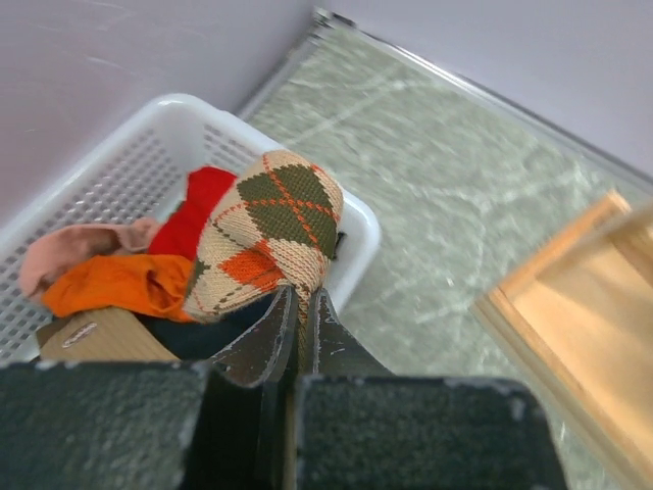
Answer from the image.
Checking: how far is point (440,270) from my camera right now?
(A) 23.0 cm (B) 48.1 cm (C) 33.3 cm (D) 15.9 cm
B
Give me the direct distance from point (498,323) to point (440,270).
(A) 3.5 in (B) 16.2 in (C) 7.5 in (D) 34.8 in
A
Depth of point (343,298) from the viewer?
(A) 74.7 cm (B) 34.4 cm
B
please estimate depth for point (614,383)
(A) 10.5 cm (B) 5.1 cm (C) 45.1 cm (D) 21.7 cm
C
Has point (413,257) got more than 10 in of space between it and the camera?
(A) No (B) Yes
B
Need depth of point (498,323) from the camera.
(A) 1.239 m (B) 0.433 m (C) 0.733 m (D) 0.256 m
B
